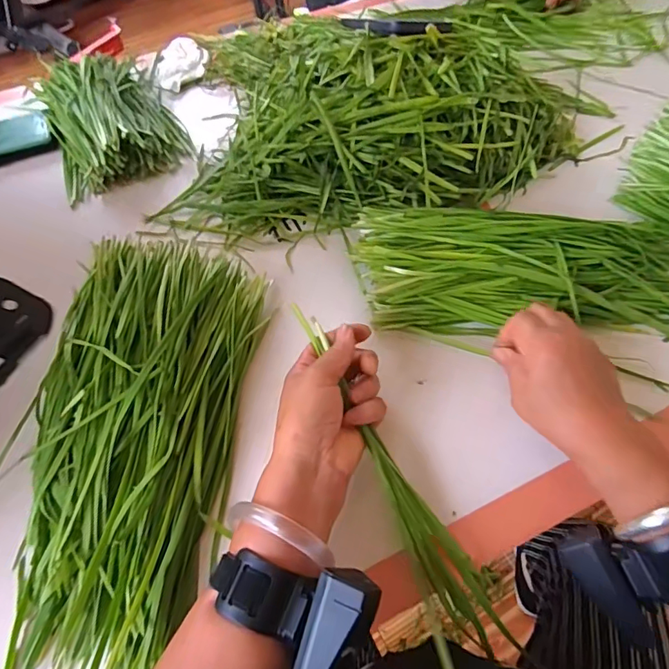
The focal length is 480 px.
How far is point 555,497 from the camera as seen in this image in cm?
35.9

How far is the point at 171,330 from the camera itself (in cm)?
39.6

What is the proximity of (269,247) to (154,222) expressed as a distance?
136 mm

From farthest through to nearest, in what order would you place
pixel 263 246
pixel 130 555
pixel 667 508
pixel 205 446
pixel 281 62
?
pixel 281 62 → pixel 263 246 → pixel 205 446 → pixel 130 555 → pixel 667 508

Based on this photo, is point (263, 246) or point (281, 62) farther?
point (281, 62)

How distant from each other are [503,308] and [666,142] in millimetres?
260

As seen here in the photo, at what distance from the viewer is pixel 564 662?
1.630ft

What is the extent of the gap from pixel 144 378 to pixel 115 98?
0.43 meters

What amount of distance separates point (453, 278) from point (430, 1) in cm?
64.8

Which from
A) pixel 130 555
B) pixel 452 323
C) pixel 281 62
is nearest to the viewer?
pixel 130 555

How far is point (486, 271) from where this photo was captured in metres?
0.44

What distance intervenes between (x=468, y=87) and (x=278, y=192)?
0.758 feet

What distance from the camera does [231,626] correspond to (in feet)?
0.91

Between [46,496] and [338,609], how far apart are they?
0.22 m

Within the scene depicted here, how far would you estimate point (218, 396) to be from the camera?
0.39 metres

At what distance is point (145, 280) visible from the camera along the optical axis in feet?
1.40

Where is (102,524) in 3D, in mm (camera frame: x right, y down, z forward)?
(-159, 131, 333)

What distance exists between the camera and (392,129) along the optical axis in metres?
0.49

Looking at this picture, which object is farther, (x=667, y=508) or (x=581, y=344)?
(x=581, y=344)

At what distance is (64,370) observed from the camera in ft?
1.29

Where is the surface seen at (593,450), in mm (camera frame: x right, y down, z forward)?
(172, 77, 322)

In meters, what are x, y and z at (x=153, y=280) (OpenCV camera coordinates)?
(-0.159, -0.048, 0.428)
